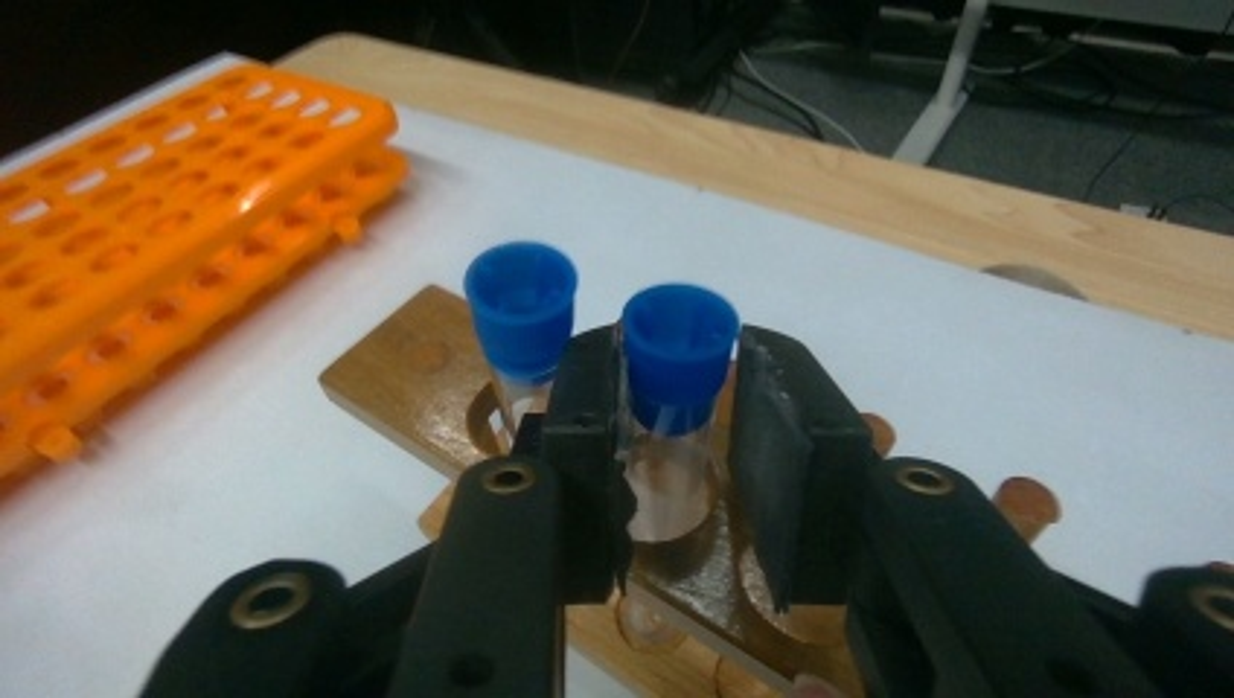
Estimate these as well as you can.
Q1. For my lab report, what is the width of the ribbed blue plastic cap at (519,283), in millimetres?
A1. Just about 14 mm.

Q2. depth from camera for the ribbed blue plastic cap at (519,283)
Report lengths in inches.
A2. About 3.7 in from the camera.

